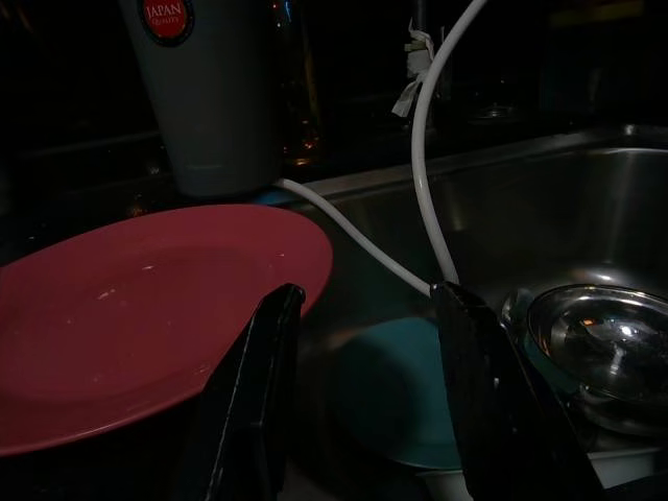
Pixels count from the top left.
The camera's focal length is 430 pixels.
Q: Identify whichever of pixel column 533, row 237 and pixel column 208, row 117 lies farther from the camera. Answer in a sentence.
A: Comparing pixel column 533, row 237 with pixel column 208, row 117, the object at greater depth is pixel column 533, row 237.
Q: Could you work out the distance between pixel column 423, row 462 and pixel column 153, row 44? I need it in mm. Answer in a sentence.
A: Pixel column 423, row 462 and pixel column 153, row 44 are 419 mm apart.
Q: between pixel column 423, row 462 and pixel column 50, row 435 which is further from camera
Answer in a sentence.
A: Of pixel column 423, row 462 and pixel column 50, row 435, the camera is farther from pixel column 423, row 462.
Q: I'd like the distance from the camera to pixel column 145, row 185. I need it in mm. Answer in a sentence.
A: Relative to the camera, pixel column 145, row 185 sits at a depth of 490 mm.
Q: distance camera pixel column 423, row 483
I need it in mm. Answer in a sentence.
A: The z-distance from the camera to pixel column 423, row 483 is 351 mm.
